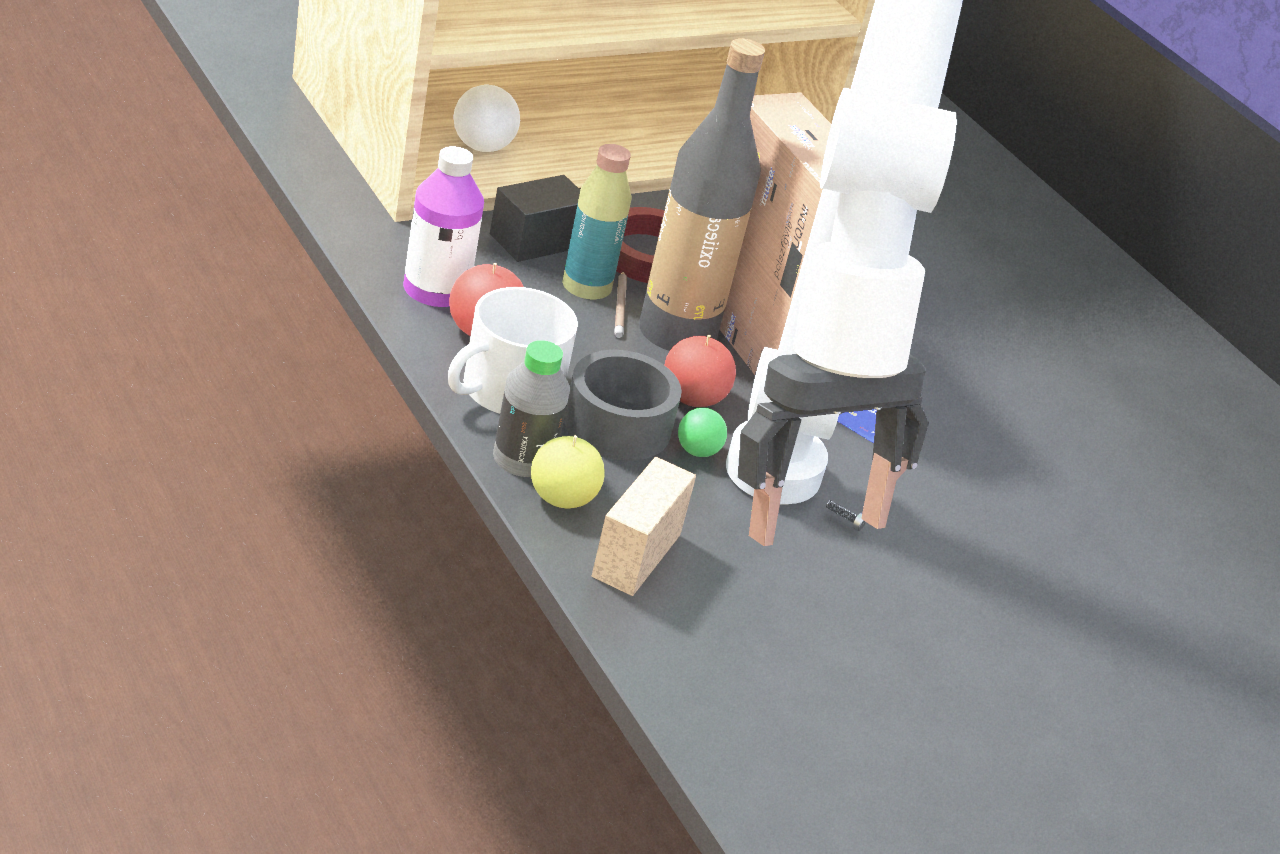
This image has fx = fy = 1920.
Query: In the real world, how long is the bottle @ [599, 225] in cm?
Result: 16 cm.
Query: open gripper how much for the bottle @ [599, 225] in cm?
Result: 5 cm.
